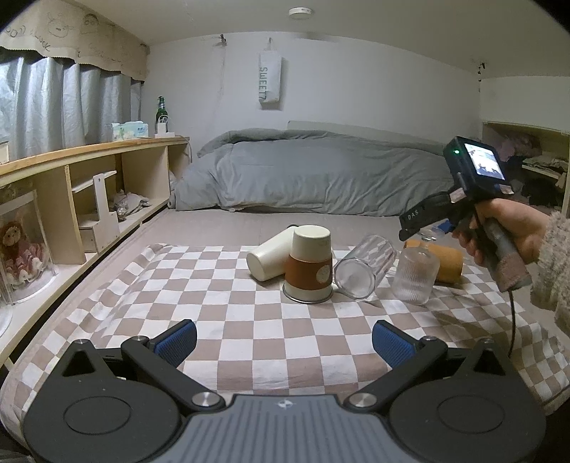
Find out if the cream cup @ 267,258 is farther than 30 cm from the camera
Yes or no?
Yes
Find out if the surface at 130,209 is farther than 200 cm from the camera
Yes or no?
No
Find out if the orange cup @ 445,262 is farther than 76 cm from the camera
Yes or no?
No
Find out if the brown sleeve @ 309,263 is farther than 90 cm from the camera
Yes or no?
No
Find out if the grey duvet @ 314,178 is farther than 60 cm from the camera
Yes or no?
Yes
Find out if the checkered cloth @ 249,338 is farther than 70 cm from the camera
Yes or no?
No
